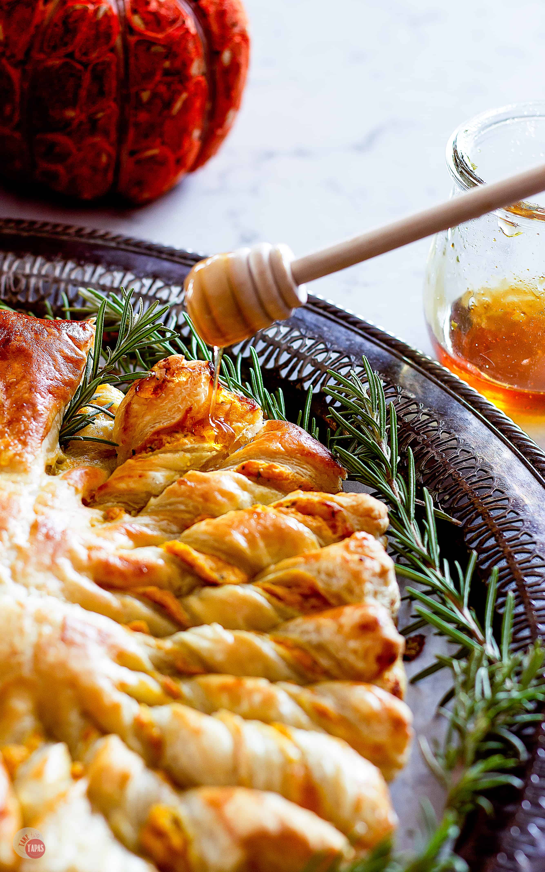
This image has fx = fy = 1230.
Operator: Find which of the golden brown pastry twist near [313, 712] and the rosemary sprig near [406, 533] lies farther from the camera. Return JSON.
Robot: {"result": "rosemary sprig"}
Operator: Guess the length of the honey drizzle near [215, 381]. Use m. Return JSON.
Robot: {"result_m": 0.032}
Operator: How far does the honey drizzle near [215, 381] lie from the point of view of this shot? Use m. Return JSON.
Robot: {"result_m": 0.431}
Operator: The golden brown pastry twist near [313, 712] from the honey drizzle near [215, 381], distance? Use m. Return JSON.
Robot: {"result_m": 0.128}
